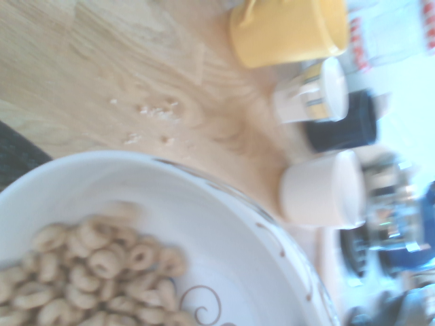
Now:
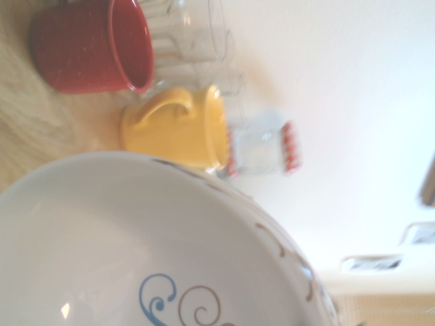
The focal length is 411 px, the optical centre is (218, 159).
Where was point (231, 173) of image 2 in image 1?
[361, 66]
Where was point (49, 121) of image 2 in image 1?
[150, 26]
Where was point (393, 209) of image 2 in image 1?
out of view
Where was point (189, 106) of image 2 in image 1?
out of view
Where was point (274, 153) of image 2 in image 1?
[413, 31]
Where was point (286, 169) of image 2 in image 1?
[428, 46]
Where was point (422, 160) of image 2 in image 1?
out of view
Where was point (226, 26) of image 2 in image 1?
out of view
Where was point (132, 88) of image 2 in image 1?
out of view
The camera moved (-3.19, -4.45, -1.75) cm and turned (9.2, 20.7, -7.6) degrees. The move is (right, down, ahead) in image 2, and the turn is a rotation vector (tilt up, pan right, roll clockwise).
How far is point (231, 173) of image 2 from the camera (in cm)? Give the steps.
In image 1: (361, 66)
Lens distortion: small
With the camera's turn undone = (361, 66) rotated by (-9.2, -20.7, 7.6) degrees = (212, 146)
Shift in y = 146 - 173 = -27 px
Pixels from centre = 146 - 159 = -13 px
Depth = (focal length * move down - pixels from centre * move ahead) / shift = (411 * (-4.45) - (-13) * (-1.75)) / (-27) = (-1828.95 - 22.75) / (-27) = -1851.7 / (-27) = 68.6 cm
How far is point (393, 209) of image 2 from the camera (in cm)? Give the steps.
In image 1: out of view, so can't triangulate
Depth by eye ~ 95.2 cm
